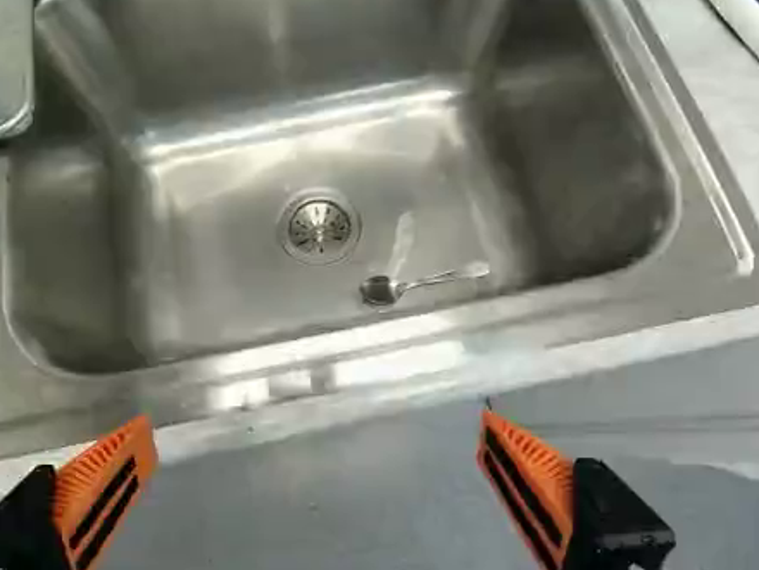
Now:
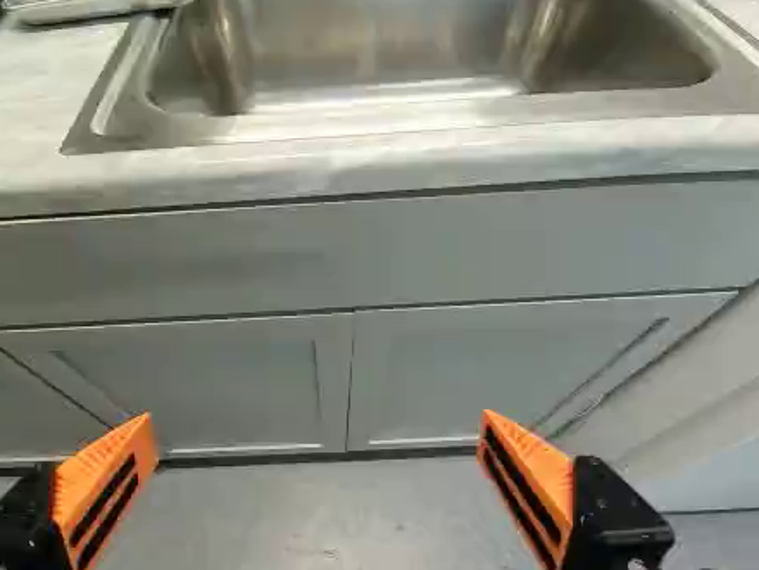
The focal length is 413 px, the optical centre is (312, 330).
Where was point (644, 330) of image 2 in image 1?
hidden
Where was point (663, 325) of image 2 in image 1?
hidden
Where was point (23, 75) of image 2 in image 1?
out of view
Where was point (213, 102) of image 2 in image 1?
[99, 207]
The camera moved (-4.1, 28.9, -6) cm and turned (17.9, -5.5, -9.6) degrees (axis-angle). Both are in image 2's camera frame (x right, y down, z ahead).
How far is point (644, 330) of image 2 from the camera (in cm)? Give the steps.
Match in image 1: hidden, so can't triangulate
Depth by eye ≈ 55.1 cm
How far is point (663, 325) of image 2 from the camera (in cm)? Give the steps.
Match in image 1: hidden, so can't triangulate
Depth by eye ≈ 54.2 cm
